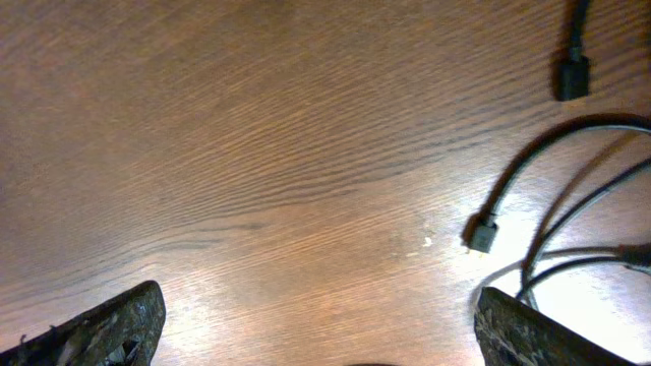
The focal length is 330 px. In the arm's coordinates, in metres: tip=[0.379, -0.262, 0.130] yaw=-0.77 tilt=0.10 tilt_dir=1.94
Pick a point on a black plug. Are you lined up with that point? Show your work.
Black plug: at (573, 81)
Going straight down, the gripper lands at: (341, 157)
Gap right in the picture ≈ 0.127 m
Gap up in the picture ≈ 0.051 m
Picture right, in the arm's axes = (cos(yaw), sin(yaw)) = (cos(-0.77), sin(-0.77)) = (0.718, -0.696)
Picture up, in the arm's axes = (-sin(yaw), cos(yaw)) = (0.696, 0.718)
Move = gap right * picture right + gap up * picture up = 0.127 * (0.718, -0.696) + 0.051 * (0.696, 0.718) = (0.127, -0.052) m
Target = tip + move = (0.379, -0.262) + (0.127, -0.052) = (0.506, -0.314) m
Distance to move = sqrt(0.127^2 + (-0.052)^2) = 0.137 m
Lined up (within 0.02 m)? 0.137 >= 0.02, so no
